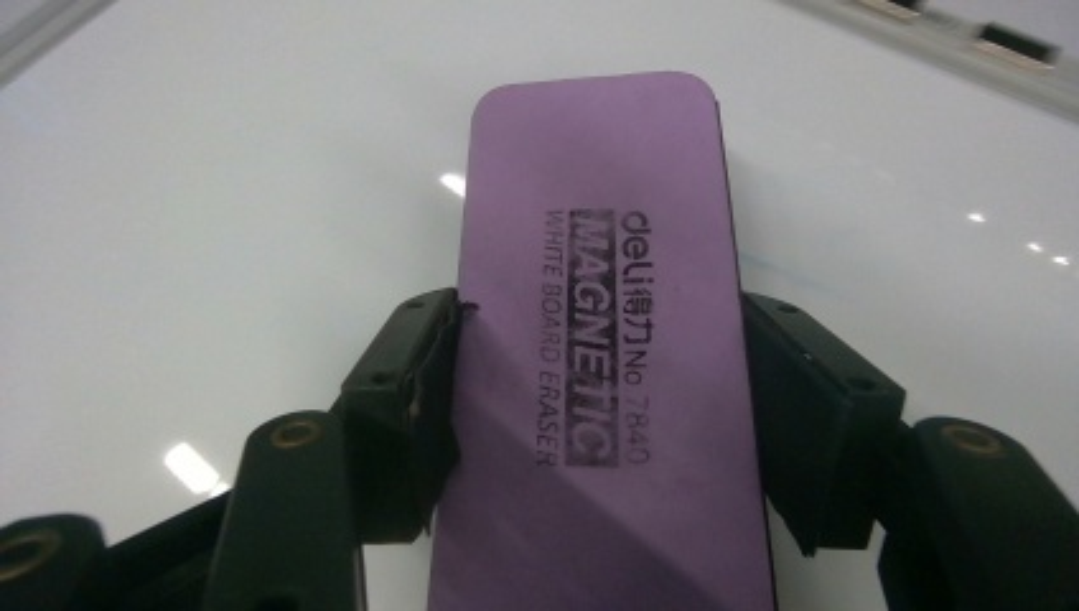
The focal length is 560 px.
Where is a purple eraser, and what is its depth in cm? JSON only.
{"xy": [601, 510], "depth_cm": 7.7}
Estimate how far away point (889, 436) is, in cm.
6.7
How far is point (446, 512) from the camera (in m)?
0.080
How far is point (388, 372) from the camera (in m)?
0.071
